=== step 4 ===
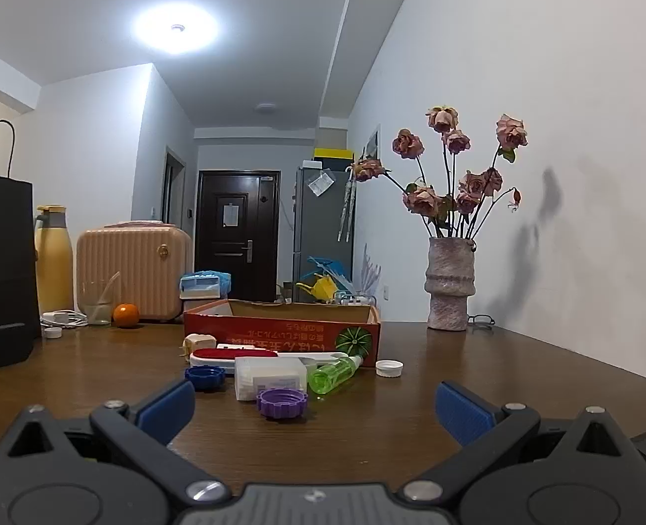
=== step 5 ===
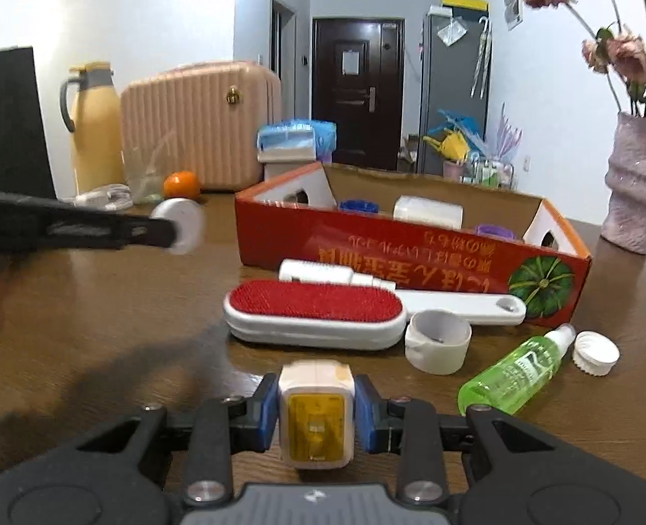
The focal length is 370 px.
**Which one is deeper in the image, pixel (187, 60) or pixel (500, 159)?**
pixel (187, 60)

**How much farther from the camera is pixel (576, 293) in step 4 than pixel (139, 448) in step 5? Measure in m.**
0.611 meters

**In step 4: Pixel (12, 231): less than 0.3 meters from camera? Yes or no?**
no

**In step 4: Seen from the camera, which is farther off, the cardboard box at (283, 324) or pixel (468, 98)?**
pixel (468, 98)

